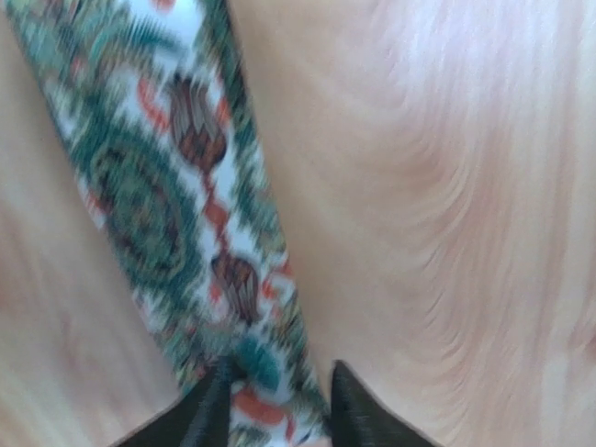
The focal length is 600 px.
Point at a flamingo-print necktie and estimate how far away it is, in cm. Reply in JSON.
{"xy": [122, 22], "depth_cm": 10.6}
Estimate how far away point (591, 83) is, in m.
0.127
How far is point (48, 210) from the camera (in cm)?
13.7
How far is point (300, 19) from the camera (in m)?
0.117
